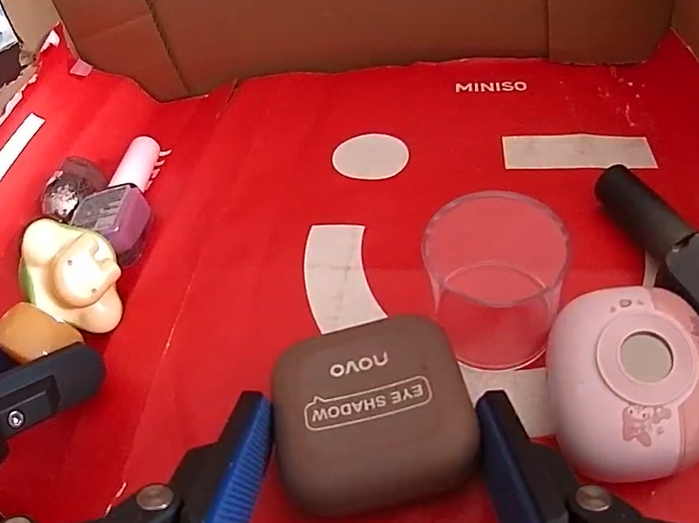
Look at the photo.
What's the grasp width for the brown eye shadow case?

4.7 centimetres

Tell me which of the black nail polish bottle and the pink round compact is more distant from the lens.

The black nail polish bottle

